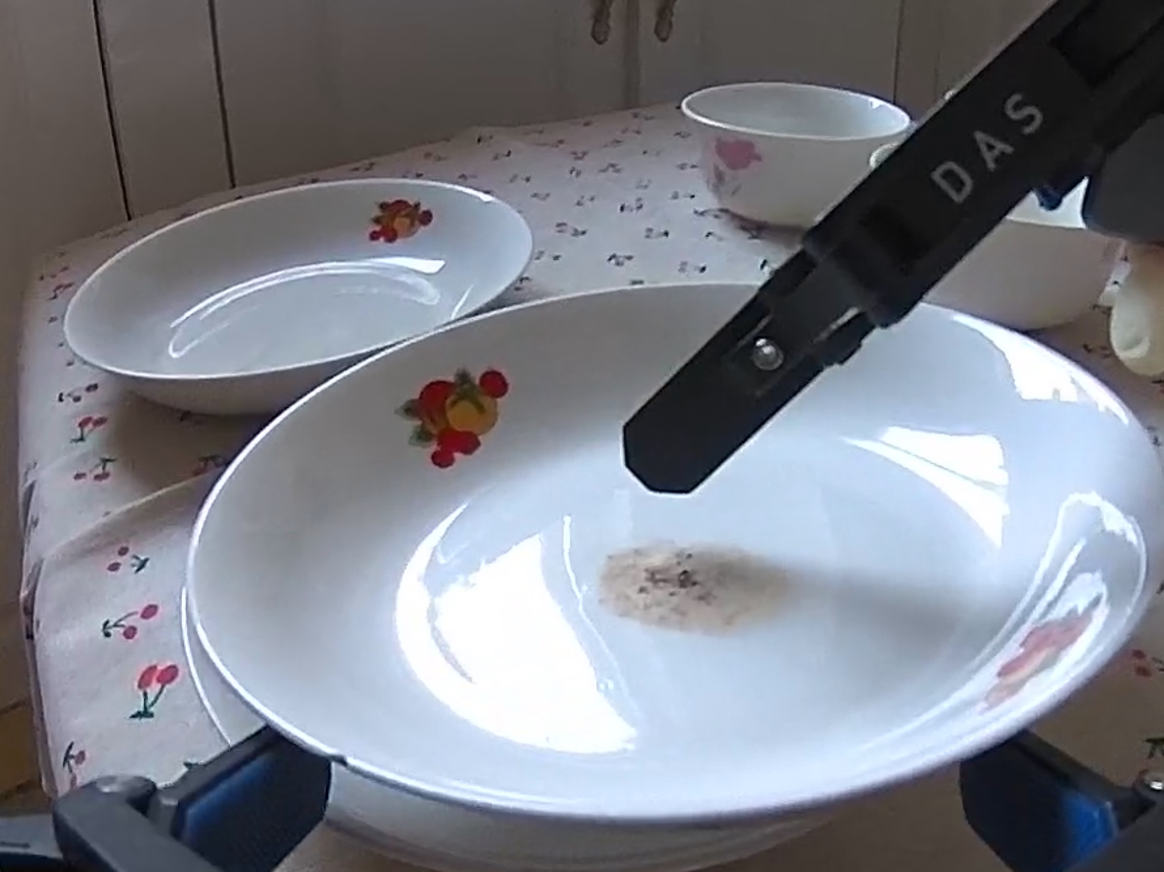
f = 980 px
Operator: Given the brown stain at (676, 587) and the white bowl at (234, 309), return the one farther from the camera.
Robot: The white bowl
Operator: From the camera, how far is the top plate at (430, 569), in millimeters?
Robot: 190 millimeters
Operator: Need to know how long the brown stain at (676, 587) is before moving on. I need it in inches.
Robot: 1.4 inches
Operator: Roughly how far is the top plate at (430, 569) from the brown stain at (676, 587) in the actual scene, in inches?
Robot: 1.9 inches
